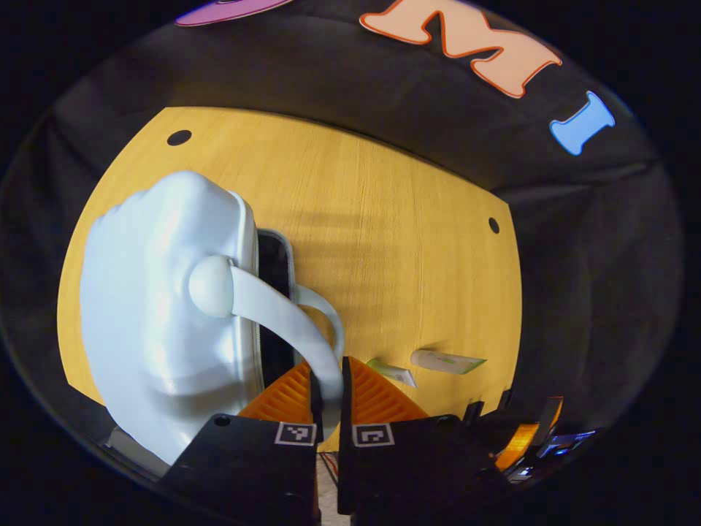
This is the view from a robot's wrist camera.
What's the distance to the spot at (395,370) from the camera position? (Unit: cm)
About 31.0 centimetres.
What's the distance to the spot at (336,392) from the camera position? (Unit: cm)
About 10.2 centimetres.
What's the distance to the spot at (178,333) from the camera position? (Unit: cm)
About 8.5 centimetres.
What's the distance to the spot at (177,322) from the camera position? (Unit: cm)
About 8.5 centimetres.
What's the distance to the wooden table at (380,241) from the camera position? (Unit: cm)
About 44.6 centimetres.
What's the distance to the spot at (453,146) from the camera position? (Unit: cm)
About 48.0 centimetres.
